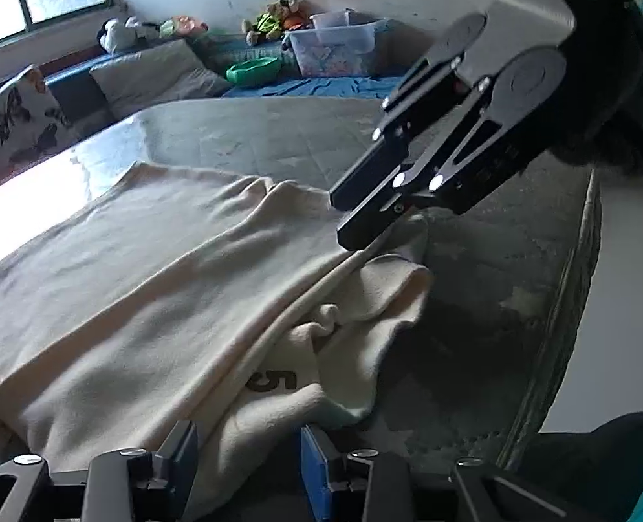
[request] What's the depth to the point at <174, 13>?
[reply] 2737 mm
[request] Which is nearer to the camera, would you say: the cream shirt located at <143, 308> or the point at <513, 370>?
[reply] the point at <513, 370>
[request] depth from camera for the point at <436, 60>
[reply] 255 mm
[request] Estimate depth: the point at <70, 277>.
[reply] 318 mm
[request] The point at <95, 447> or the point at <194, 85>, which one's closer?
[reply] the point at <95, 447>
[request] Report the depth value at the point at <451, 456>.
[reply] 176 mm
